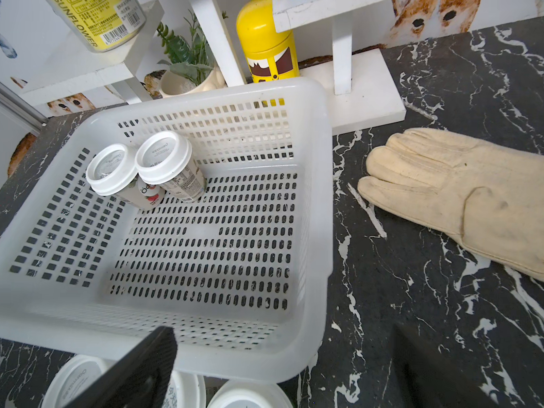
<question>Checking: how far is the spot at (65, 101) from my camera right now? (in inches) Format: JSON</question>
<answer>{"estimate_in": 24.6}</answer>
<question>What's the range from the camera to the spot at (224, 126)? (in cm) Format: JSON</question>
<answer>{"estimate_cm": 31.0}</answer>
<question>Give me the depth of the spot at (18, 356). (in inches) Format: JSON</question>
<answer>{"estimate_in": 12.4}</answer>
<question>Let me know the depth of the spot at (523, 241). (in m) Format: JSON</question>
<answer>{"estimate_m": 0.210}</answer>
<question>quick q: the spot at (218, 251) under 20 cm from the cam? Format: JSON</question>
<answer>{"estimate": false}</answer>
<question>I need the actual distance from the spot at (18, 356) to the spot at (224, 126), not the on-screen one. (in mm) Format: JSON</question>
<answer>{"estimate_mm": 393}</answer>
